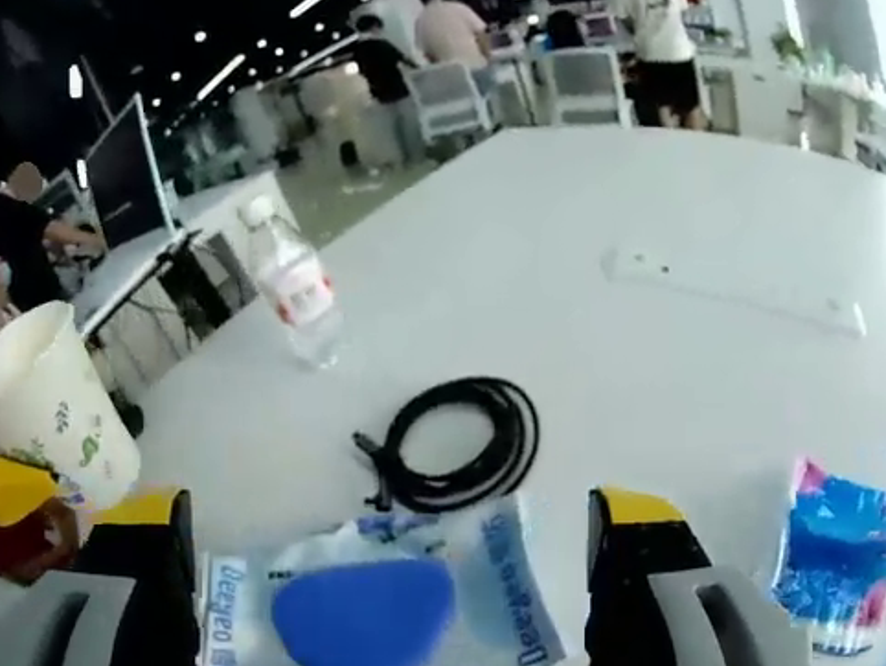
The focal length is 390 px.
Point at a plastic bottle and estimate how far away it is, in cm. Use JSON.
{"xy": [287, 269], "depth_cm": 31.1}
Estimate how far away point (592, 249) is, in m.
0.377
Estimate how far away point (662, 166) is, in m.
0.480
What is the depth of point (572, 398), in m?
0.250
